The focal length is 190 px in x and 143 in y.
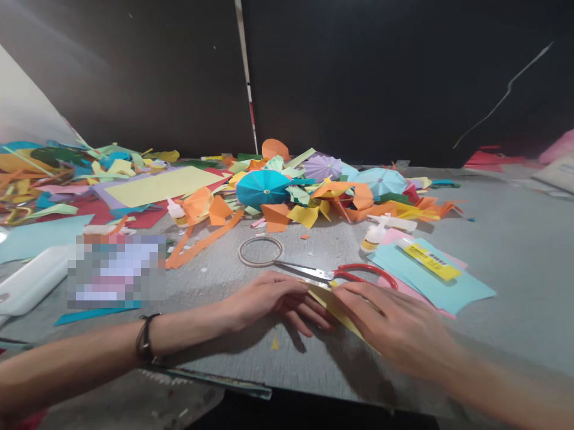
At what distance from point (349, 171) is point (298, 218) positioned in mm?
312

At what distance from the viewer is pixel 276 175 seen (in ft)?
1.528

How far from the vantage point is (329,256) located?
376 millimetres

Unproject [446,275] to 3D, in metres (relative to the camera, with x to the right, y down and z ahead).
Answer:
(0.266, 0.135, 0.337)

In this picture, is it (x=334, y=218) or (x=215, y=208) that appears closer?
(x=215, y=208)

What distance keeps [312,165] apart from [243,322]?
505mm

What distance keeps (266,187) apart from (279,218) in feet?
0.328

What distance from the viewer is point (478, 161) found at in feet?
2.735

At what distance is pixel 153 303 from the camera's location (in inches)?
11.43

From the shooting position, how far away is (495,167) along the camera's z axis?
794 mm

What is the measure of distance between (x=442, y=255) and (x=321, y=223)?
0.243 m

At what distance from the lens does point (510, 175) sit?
729 millimetres

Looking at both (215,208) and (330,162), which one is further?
(330,162)

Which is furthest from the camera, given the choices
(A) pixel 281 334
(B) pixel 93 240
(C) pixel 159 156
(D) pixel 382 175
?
(C) pixel 159 156

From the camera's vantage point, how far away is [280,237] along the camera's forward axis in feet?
1.360

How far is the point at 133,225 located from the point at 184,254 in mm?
195

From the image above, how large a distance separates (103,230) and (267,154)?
56.2 cm

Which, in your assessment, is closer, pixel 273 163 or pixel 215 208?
pixel 215 208

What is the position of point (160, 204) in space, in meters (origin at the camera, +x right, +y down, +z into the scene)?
(-0.344, -0.038, 0.514)

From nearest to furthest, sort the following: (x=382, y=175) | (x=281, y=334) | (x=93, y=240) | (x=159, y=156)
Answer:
(x=281, y=334) → (x=93, y=240) → (x=382, y=175) → (x=159, y=156)

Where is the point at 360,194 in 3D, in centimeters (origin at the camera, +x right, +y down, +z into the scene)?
(16.7, -6.2, 44.3)

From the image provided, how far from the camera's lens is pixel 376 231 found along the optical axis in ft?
1.147

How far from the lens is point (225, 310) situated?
22.1 cm
